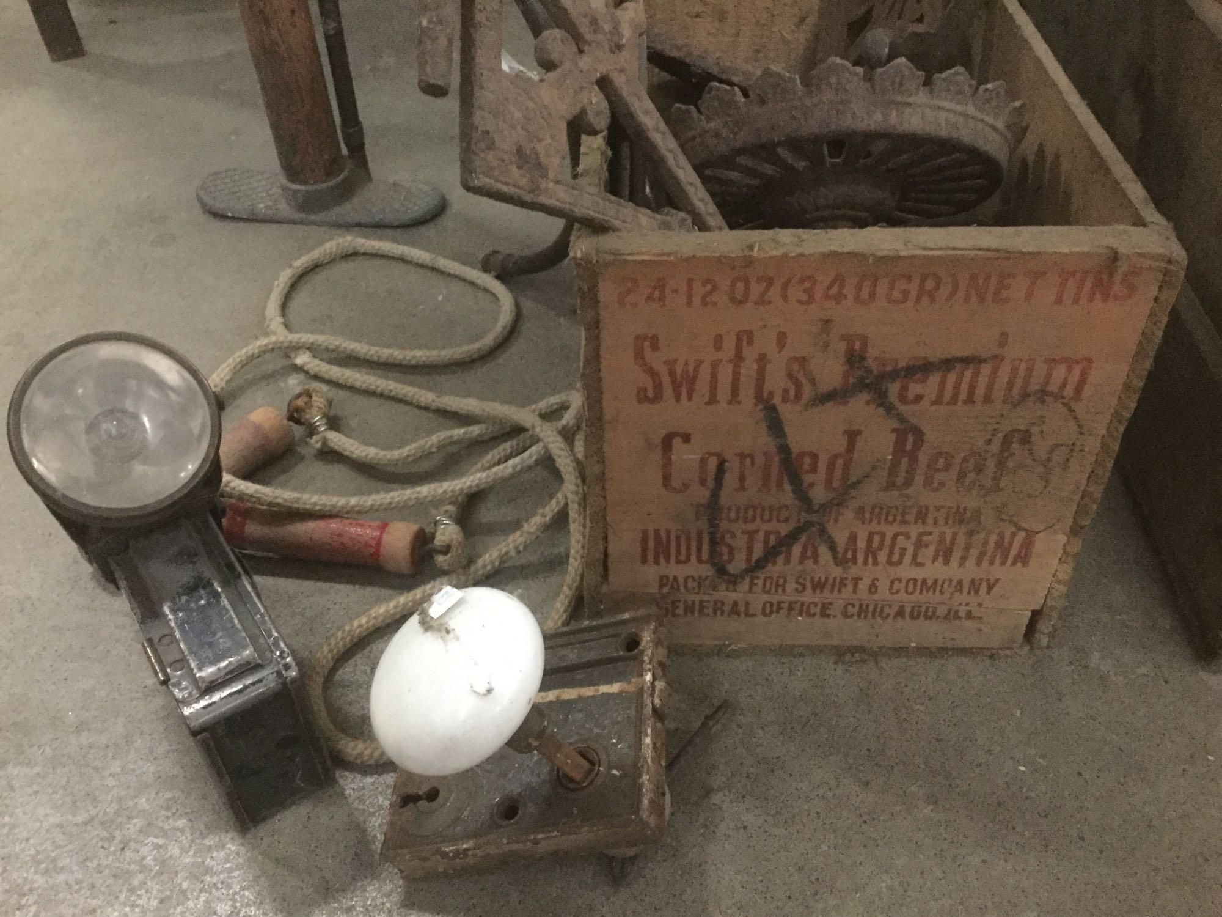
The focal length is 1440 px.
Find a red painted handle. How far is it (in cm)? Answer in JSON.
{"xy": [325, 537], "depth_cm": 61.7}
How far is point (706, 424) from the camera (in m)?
0.52
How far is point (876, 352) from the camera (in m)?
0.50
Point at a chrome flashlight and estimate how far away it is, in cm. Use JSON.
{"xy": [170, 549], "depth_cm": 53.8}
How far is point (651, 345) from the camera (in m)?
0.50
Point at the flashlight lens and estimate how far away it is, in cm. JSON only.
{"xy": [115, 423], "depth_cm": 53.2}
